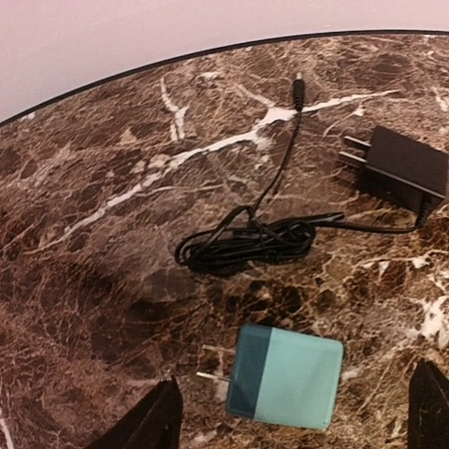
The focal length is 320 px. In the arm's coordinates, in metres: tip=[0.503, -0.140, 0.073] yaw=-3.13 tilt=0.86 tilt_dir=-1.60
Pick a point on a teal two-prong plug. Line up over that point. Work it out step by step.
Teal two-prong plug: pixel (283, 376)
Where the gripper would land: (275, 390)
Gap right in the image: about 0.003 m
Gap up in the image: about 0.005 m
Image right, in the arm's axes = (cos(yaw), sin(yaw)) = (cos(-3.13), sin(-3.13)) = (-1.000, -0.012)
Image up, in the arm's axes = (-sin(yaw), cos(yaw)) = (0.012, -1.000)
Move = gap right * image right + gap up * image up = 0.003 * (-1.000, -0.012) + 0.005 * (0.012, -1.000) = (-0.003, -0.005) m
New position = tip + move = (0.503, -0.140) + (-0.003, -0.005) = (0.500, -0.145) m
Distance to move = sqrt((-0.003)^2 + (-0.005)^2) = 0.006 m
Lined up to begin with (within 0.02 m)? 0.006 < 0.02, so yes
